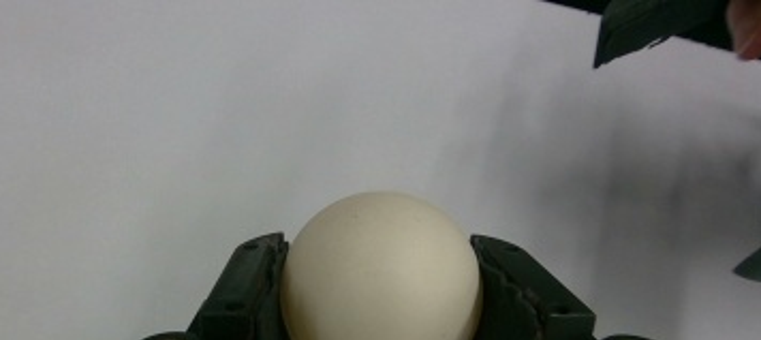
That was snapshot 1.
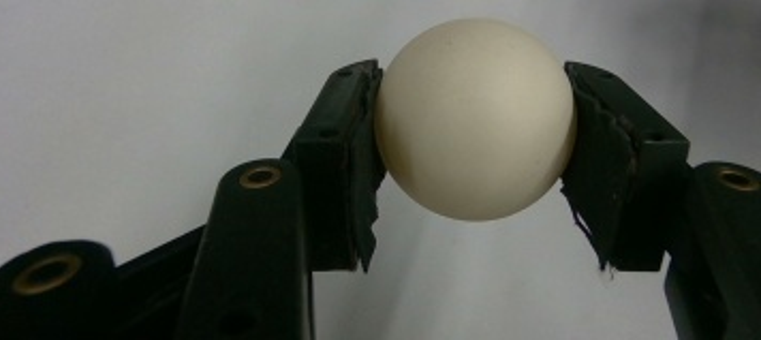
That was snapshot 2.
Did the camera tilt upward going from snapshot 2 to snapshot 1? Yes.
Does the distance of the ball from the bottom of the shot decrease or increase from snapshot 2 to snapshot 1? Decrease.
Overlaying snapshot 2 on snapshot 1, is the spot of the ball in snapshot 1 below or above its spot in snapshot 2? Below.
